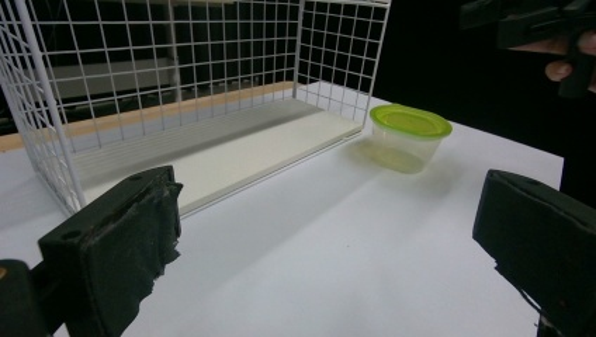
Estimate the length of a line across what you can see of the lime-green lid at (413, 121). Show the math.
Actual size ≈ 10.1 cm
Endpoints: (370, 111), (450, 131)
Apparent size = √((450 − 370)² + (131 − 111)²) = 82 px
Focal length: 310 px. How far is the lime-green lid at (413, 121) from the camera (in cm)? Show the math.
Distance = focal length × actual size ÷ apparent size = 310 × 10.1 ÷ 82 = 38.2 cm
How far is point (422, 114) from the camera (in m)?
0.413
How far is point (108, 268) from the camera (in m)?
0.062
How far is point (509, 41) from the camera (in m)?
0.254
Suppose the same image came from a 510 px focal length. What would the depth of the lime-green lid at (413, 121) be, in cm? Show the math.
Distance = focal length × actual size ÷ apparent size = 510 × 10.1 ÷ 82 = 62.8 cm
